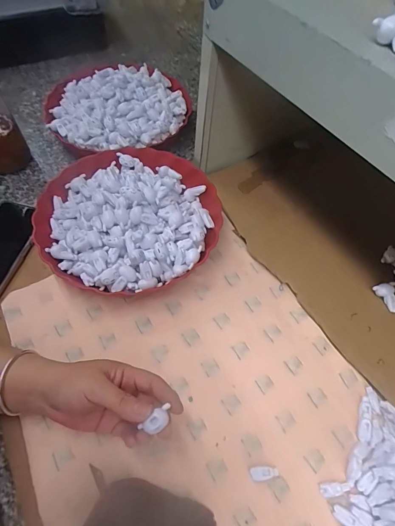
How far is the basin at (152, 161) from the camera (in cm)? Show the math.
Opposite edges: (32, 222), (223, 222)
True span ≈ 26.7 cm
Span in pixels = 223 - 32 = 191 px
Focal length ≈ 330 px
Depth = focal length · true span / span in pixels = 330 · 26.7 / 191 = 46.1 cm
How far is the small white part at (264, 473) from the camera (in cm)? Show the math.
Opposite edges: (250, 475), (278, 471)
True span ≈ 2.9 cm
Span in pixels = √((278 - 250)² + (475 - 471)²) = 28 px
Depth = focal length · true span / span in pixels = 330 · 2.9 / 28 = 34.2 cm
